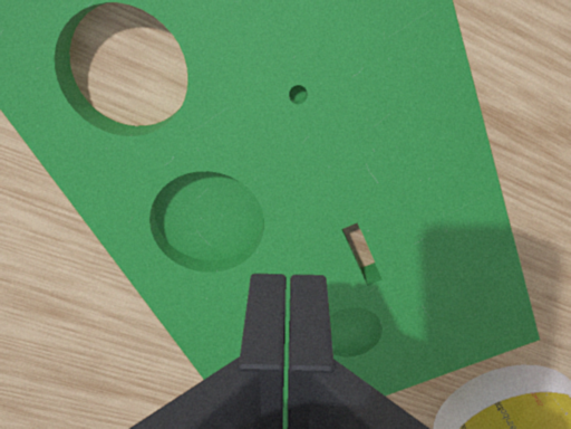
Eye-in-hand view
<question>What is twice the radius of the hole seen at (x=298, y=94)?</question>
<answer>0.2in</answer>
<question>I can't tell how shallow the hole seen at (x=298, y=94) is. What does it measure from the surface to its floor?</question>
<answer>0.2in</answer>
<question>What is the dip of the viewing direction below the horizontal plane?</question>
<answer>63 deg</answer>
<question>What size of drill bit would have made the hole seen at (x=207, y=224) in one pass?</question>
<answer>1.5in</answer>
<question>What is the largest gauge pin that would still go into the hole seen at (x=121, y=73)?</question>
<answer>1.4in</answer>
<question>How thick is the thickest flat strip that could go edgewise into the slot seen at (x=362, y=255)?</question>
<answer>0.2in</answer>
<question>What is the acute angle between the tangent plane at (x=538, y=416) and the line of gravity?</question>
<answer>0 deg</answer>
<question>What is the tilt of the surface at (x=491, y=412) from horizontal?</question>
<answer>90 deg</answer>
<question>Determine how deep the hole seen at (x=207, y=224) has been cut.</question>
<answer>0.3in</answer>
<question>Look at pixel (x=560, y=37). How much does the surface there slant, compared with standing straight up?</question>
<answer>90 deg</answer>
